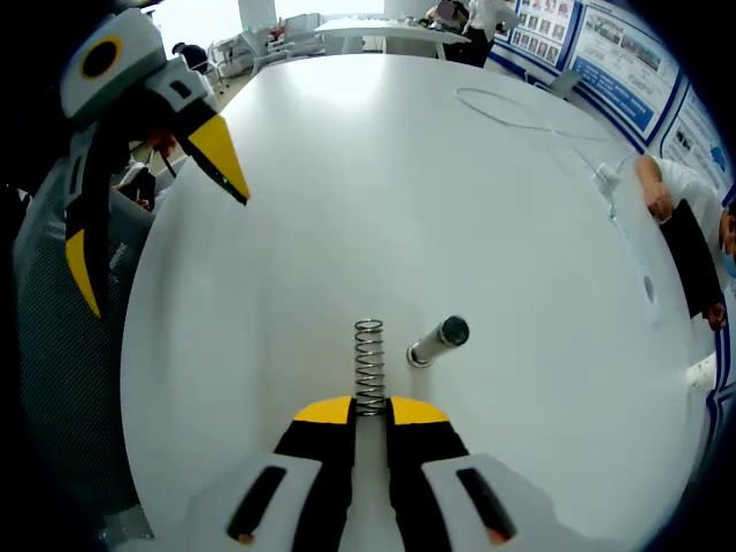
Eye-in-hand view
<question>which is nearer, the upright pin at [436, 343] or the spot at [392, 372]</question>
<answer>upright pin at [436, 343]</answer>
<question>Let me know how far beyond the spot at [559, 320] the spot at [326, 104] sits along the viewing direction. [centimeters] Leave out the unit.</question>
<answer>11.7</answer>
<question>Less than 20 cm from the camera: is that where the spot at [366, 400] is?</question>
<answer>Yes</answer>
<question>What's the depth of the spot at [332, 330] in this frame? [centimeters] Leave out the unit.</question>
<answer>13.9</answer>
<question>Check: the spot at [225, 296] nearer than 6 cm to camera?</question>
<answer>No</answer>
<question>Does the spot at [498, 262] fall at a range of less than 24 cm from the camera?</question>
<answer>Yes</answer>
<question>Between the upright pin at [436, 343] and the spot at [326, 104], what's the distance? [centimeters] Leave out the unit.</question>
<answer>32.9</answer>
